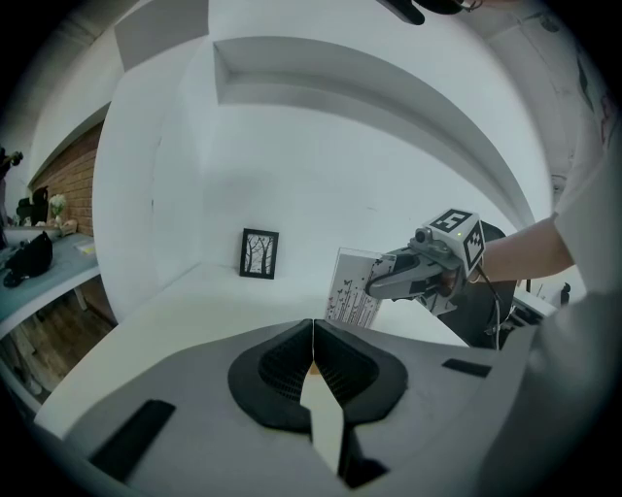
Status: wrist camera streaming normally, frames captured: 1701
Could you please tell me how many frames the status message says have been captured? The status message says 1701 frames have been captured.
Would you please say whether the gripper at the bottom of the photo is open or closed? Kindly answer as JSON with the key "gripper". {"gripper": "closed"}
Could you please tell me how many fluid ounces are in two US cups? There are 16 US fluid ounces in two US cups.
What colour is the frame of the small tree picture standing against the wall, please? Black
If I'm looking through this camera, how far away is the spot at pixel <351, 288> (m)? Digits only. 0.179
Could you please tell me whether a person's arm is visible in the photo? Yes, a person's arm is visible on the right side.
